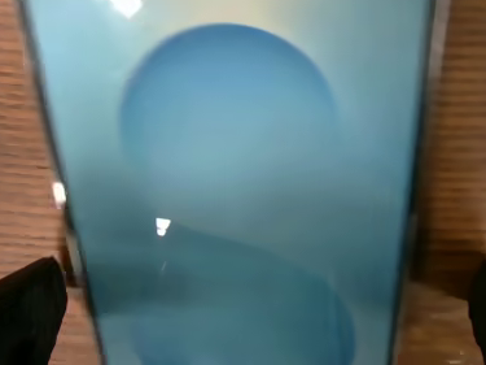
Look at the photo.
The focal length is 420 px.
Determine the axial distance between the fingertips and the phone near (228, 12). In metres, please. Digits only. 0.007
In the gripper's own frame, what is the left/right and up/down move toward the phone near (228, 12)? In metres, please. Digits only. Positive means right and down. [-0.007, -0.058]
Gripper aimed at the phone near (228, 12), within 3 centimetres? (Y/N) N
